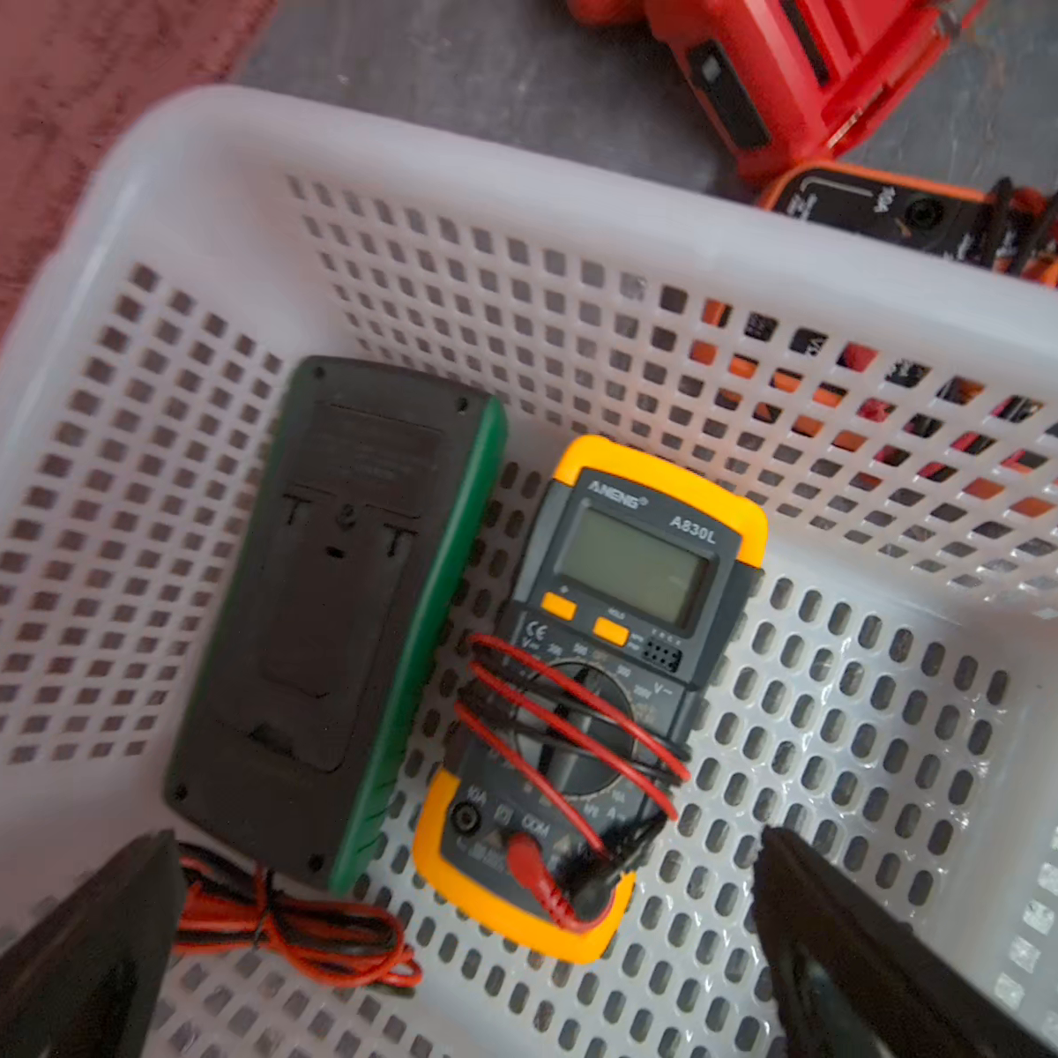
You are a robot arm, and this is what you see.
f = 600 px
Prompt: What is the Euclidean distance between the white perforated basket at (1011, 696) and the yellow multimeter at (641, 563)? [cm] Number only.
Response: 12.3

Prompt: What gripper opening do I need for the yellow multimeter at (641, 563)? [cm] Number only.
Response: 6.1

